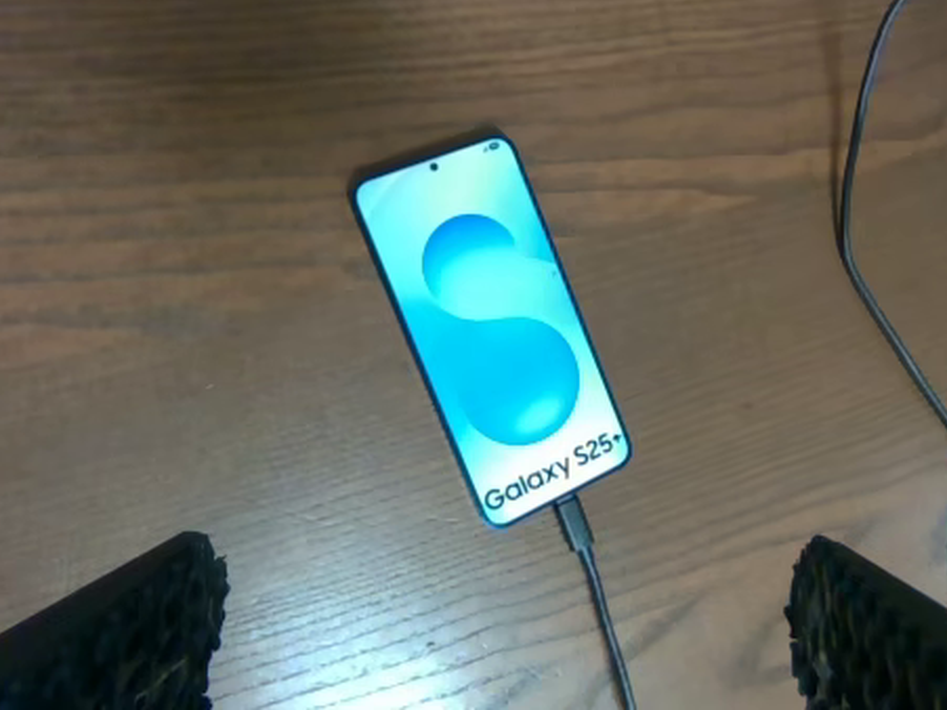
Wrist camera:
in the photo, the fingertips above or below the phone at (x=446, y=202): below
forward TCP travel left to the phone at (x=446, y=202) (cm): 21.1
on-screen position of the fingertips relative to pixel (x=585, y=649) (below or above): above
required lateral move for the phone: left
